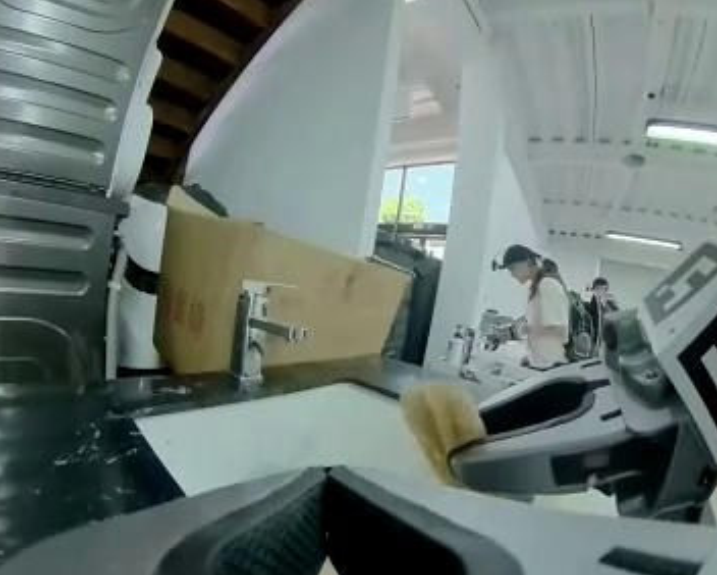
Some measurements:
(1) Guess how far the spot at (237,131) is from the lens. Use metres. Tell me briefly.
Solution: Somewhere near 1.73 m.
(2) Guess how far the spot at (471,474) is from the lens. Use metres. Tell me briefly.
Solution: Somewhere near 0.15 m.
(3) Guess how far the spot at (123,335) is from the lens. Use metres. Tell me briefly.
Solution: Somewhere near 1.06 m.
